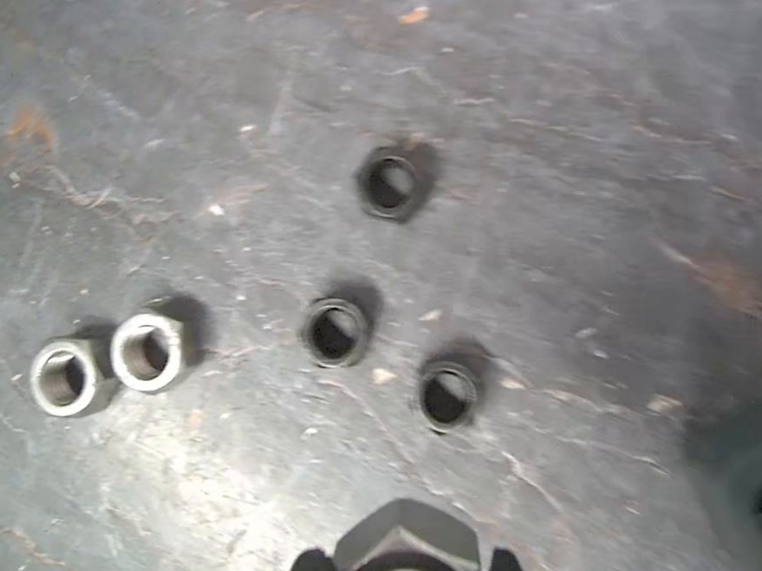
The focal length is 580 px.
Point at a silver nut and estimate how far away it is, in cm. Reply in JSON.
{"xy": [74, 387], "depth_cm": 20.0}
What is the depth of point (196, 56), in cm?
20.2
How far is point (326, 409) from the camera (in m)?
0.192
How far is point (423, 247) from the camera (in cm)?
19.1
